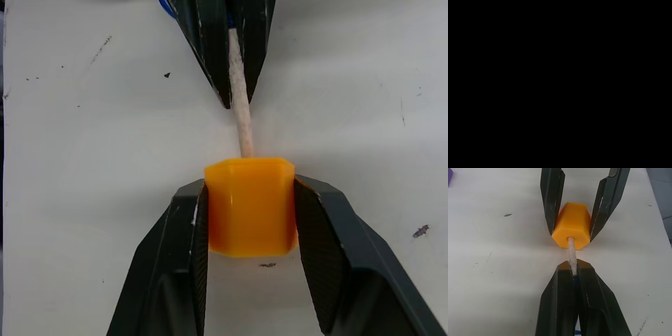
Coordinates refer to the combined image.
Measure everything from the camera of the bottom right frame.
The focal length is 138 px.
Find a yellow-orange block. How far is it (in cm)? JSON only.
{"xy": [573, 225], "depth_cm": 10.6}
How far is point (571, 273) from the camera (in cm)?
7.3
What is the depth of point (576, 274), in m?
0.081
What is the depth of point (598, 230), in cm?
10.7
